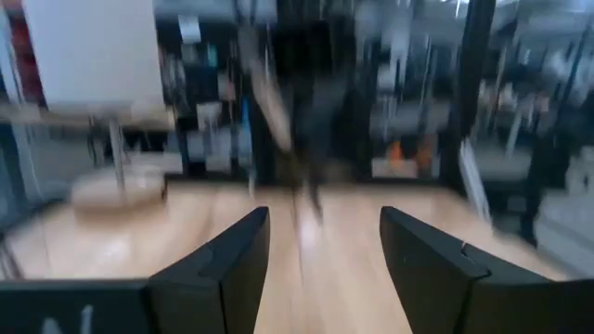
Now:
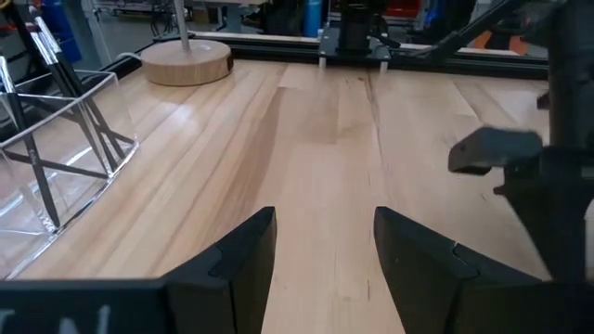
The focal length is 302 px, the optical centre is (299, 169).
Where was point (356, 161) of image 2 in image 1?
[280, 283]
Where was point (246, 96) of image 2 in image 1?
[177, 223]
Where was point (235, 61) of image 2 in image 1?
[169, 187]
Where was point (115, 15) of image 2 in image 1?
[50, 133]
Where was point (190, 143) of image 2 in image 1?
hidden
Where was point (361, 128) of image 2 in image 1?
[285, 248]
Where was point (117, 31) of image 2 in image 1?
[49, 148]
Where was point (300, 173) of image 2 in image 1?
hidden
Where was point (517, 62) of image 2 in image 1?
[413, 176]
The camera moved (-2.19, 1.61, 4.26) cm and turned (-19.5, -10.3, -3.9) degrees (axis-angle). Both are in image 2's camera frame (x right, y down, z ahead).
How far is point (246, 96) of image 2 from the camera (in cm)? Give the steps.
Same point in image 1: (177, 223)
Lens distortion: small
With the camera's turn undone = (177, 223) rotated by (19.5, 10.3, 3.9) degrees = (237, 113)
Disparity in y = 113 − 96 = 17 px
Pixels from centre = 113 − 169 = -56 px
Depth = (focal length × move down − pixels from centre × move ahead) ÷ disparity = (302 × 1.61 − (-56) × 4.26) ÷ 17 = (486.22 − (-238.56)) ÷ 17 = 724.78 ÷ 17 = 42.6 cm
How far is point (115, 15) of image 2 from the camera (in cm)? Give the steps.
Same point in image 1: (50, 133)
Lens distortion: small
With the camera's turn undone = (50, 133) rotated by (19.5, 10.3, 3.9) degrees = (116, 16)
Disparity in x = 116 − 115 = 1 px, too small to triangulate
Depth ≈ 357.4 cm
